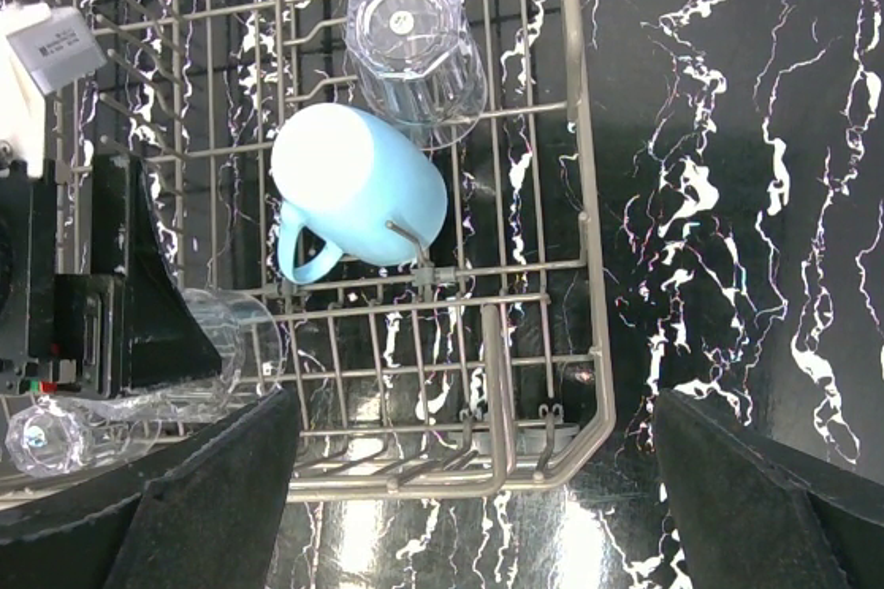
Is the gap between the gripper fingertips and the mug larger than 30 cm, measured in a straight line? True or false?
False
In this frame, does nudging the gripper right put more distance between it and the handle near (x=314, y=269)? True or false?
True
